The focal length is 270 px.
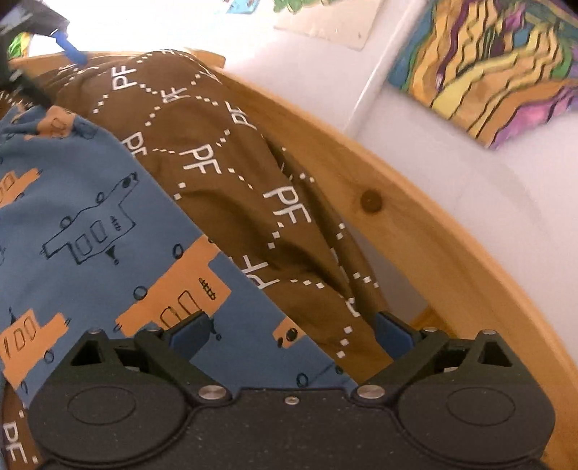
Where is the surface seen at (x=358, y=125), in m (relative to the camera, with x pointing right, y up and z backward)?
(0.073, 0.139, -0.271)

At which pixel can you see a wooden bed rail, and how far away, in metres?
[415,216], 0.195 metres

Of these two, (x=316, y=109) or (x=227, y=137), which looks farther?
(x=316, y=109)

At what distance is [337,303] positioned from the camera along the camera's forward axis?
0.657 feet

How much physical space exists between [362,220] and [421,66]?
0.17m

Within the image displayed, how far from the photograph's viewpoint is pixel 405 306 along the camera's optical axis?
213mm

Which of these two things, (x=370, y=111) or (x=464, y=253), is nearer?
(x=464, y=253)

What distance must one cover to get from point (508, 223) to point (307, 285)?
7.56 inches

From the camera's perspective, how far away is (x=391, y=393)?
5.5 centimetres

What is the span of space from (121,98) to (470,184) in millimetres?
349

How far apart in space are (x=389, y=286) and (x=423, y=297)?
1.24 inches

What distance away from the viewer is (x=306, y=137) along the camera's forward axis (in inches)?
9.43

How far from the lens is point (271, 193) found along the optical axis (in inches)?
8.14

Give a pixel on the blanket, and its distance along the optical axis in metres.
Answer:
(235, 163), 0.205 metres

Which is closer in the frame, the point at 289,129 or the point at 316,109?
the point at 289,129

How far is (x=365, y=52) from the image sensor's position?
0.24 meters

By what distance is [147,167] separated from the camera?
0.19 metres

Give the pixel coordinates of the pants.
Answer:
(90, 188)

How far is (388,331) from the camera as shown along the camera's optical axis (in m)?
0.11

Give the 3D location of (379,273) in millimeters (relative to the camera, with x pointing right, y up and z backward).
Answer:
(74, -20, -222)
